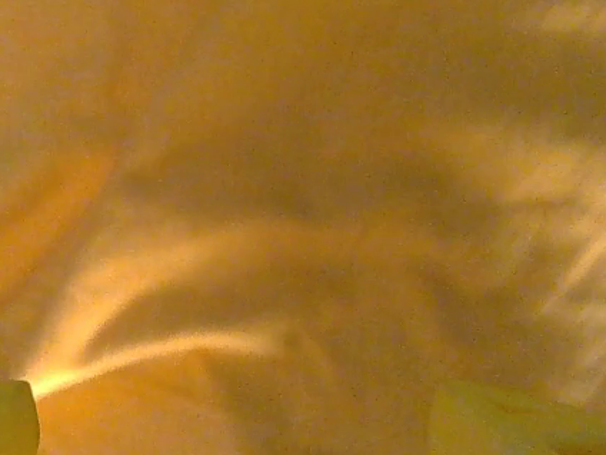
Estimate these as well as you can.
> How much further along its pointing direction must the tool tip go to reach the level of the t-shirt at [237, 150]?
The t-shirt at [237, 150] is 8.1 cm ahead.
